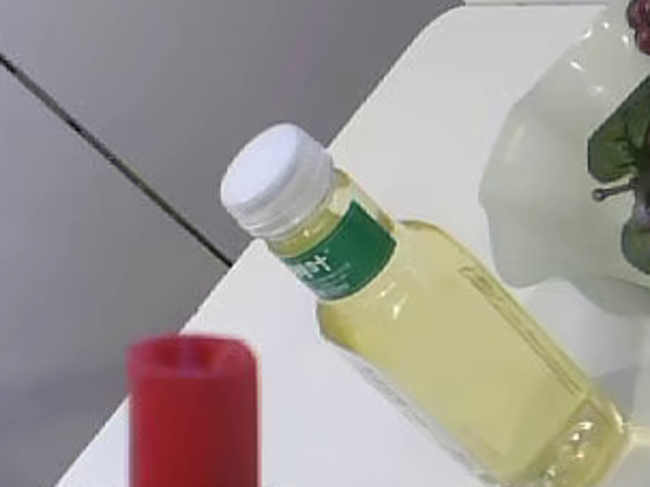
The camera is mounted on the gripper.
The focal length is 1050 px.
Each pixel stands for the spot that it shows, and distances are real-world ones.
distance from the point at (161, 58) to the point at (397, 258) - 30.4 in
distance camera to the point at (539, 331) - 17.5 in
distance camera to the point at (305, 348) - 26.3 in
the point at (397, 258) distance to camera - 15.9 in
